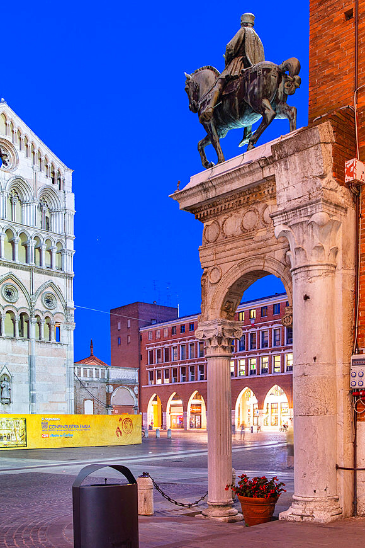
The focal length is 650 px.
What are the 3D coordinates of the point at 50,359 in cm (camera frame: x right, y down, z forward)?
(-1049, 679, 5159)

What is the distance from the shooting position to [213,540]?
7473mm

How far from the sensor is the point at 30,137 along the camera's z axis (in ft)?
173

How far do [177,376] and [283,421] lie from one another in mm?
18625

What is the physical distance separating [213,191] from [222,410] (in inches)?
155

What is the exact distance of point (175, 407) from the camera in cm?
7841

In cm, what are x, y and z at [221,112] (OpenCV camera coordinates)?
(75, -314, 1257)

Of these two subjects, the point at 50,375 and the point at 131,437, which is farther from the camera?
the point at 50,375

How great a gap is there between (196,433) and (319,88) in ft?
181

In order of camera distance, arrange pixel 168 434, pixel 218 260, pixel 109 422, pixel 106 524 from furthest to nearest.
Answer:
pixel 168 434 → pixel 109 422 → pixel 218 260 → pixel 106 524

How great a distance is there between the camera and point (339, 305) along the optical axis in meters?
8.86

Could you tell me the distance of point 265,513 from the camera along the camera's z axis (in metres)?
9.91

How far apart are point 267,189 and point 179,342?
67833 millimetres

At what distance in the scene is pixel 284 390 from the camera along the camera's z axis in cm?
6363

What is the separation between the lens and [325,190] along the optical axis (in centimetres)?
873

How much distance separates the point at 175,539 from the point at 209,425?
3000mm

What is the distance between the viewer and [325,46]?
32.6ft

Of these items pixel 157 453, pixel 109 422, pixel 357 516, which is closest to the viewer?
pixel 357 516

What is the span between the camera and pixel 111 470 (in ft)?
77.1

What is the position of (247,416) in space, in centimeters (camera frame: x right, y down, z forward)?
(717, 1569, 7125)

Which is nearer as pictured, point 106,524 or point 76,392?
point 106,524

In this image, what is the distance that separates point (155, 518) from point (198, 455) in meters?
19.0

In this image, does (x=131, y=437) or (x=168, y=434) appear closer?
(x=131, y=437)
